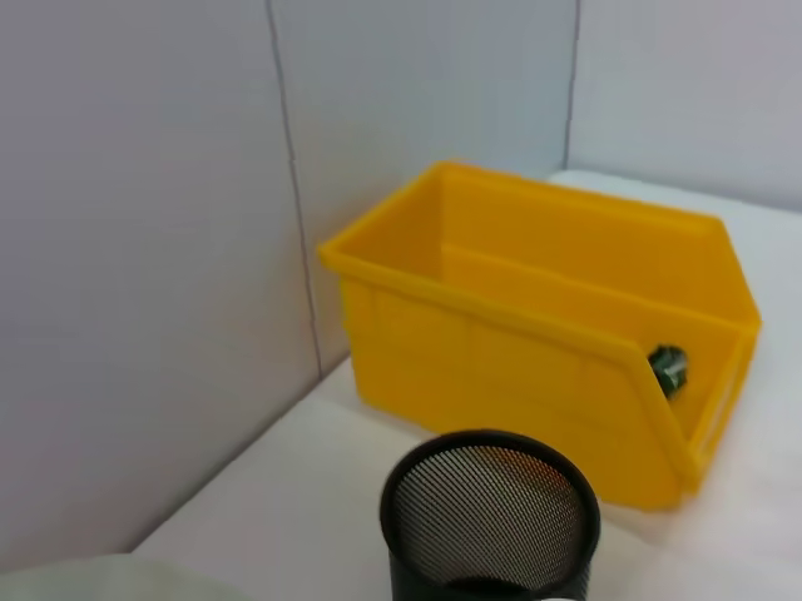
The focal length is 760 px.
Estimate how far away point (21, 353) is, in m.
0.33
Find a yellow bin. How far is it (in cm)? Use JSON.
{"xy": [546, 322], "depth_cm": 36.6}
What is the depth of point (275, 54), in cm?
40.3
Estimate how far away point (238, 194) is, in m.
0.41
